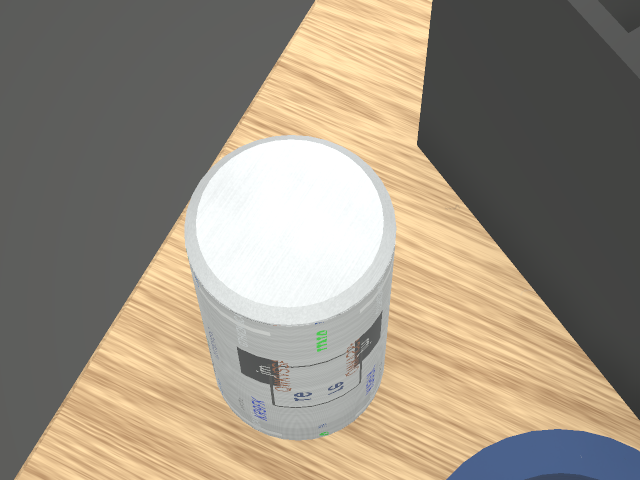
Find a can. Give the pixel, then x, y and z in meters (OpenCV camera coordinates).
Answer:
[293,282], at (-0.008, 0.013, 0.408)

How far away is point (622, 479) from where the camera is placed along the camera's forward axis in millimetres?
480

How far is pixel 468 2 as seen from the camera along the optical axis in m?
0.453

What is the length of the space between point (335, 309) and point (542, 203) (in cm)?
11.5

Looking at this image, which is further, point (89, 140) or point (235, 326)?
point (89, 140)

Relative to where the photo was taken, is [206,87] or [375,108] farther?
[206,87]

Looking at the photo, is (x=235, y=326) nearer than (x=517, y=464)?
Yes

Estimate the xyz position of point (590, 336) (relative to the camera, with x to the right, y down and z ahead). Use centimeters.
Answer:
(10.3, 3.7, 51.4)

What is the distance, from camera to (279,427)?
19.56 inches

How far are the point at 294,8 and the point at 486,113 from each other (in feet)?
3.493

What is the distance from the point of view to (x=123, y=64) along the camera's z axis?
1496 millimetres

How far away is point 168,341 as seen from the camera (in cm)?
53.1

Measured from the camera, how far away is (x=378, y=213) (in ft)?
1.371

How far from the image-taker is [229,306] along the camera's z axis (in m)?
0.409

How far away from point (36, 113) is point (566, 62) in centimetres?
112.6

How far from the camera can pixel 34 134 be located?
1.458 m

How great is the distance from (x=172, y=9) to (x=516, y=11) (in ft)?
3.744

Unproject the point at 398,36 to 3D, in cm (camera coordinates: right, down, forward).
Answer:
(3.4, -8.9, 59.3)
